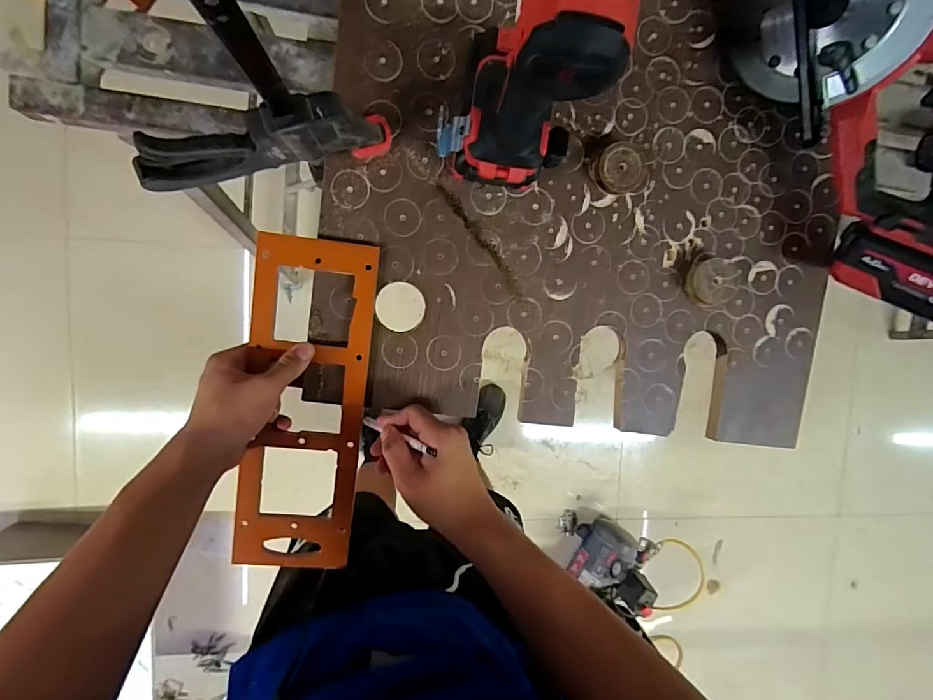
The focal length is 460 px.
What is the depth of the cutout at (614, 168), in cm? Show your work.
Opposite edges: (588, 170), (647, 170)
Actual size ≈ 5.7 cm
Size in the image = 647 − 588 = 59 px
Distance from the camera = focal length × actual size ÷ size in the image = 460 × 5.7 ÷ 59 = 44.4 cm
